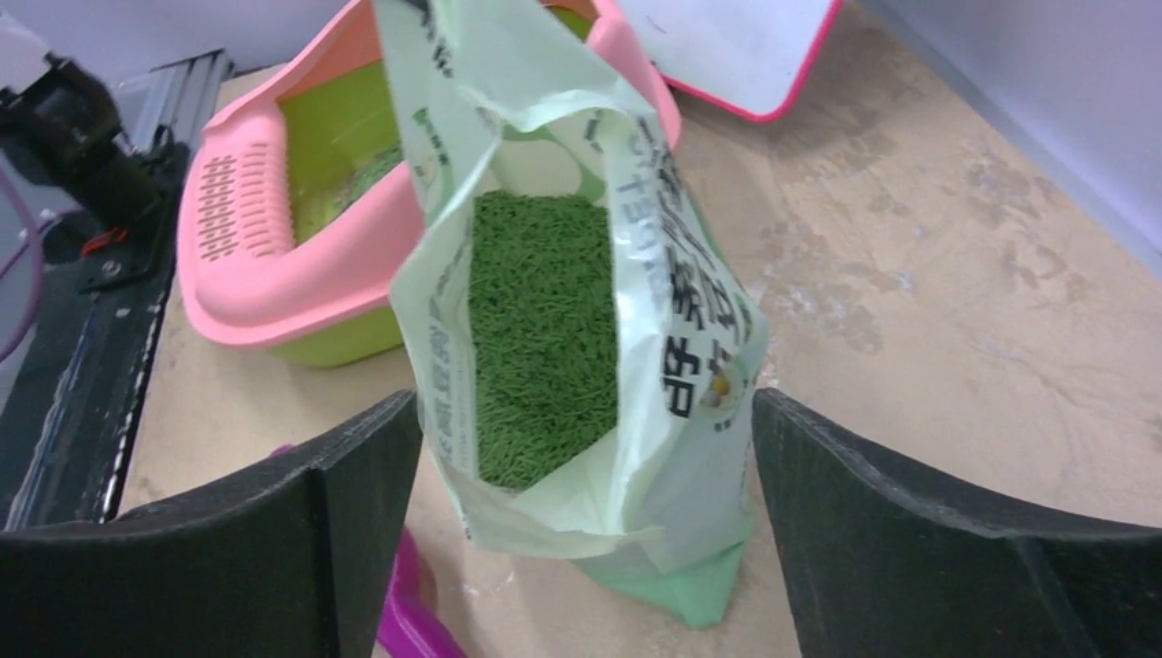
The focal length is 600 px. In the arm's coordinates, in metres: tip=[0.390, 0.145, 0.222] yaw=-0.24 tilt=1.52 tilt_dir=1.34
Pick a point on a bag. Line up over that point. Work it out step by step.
Bag: at (672, 562)
Spot straight below the gripper: (643, 565)
Offset right in the image ≈ 0.013 m
Offset up in the image ≈ 0.001 m
Image right, in the arm's axes = (cos(yaw), sin(yaw)) = (cos(-0.24), sin(-0.24)) = (0.971, -0.238)
Image up, in the arm's axes = (-sin(yaw), cos(yaw)) = (0.238, 0.971)
Move = offset right × image right + offset up × image up = 0.013 × (0.971, -0.238) + 0.001 × (0.238, 0.971) = (0.013, -0.002) m
New position = tip + move = (0.390, 0.145) + (0.013, -0.002) = (0.403, 0.143) m
Distance to move = √(0.013² + (-0.002)²) = 0.013 m
Lined up before moving (within 0.02 m)? 0.013 < 0.02, so yes
